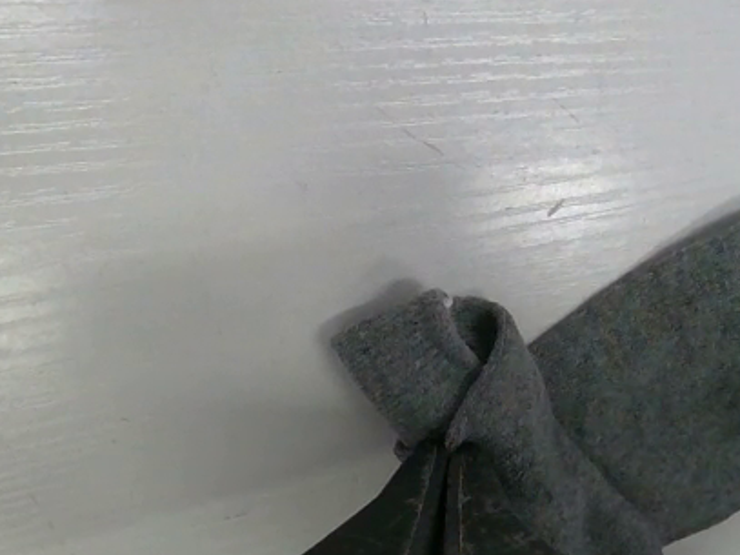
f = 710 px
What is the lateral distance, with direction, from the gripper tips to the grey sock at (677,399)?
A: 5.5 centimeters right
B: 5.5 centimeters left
A
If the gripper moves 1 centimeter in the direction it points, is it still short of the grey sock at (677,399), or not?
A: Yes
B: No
A
